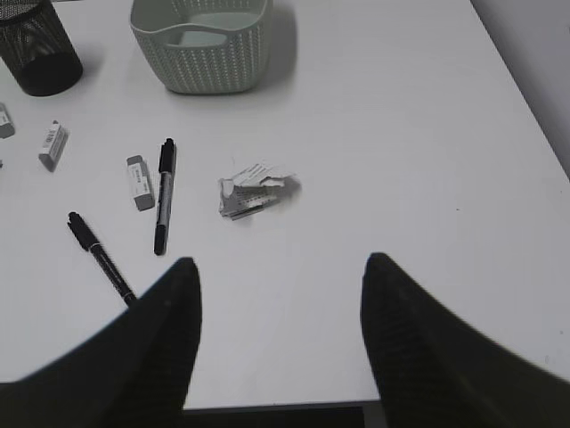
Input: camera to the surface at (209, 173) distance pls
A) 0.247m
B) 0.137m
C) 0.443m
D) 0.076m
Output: C
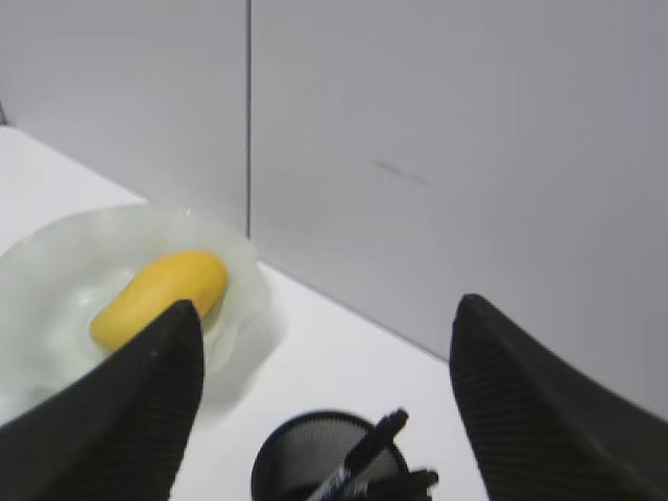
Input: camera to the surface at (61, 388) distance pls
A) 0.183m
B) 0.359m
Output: B
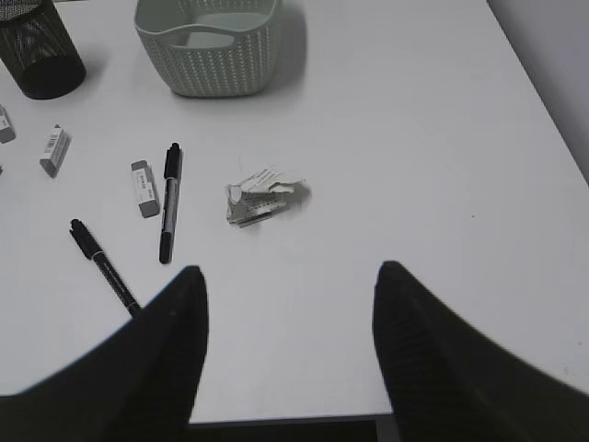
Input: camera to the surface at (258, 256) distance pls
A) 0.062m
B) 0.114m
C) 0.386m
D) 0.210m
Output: C
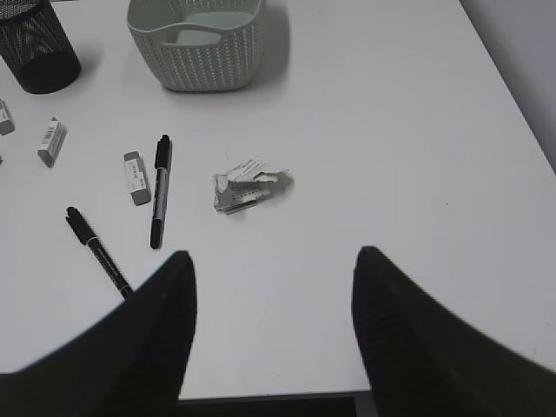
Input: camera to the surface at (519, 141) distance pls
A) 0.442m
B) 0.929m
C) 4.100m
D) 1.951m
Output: A
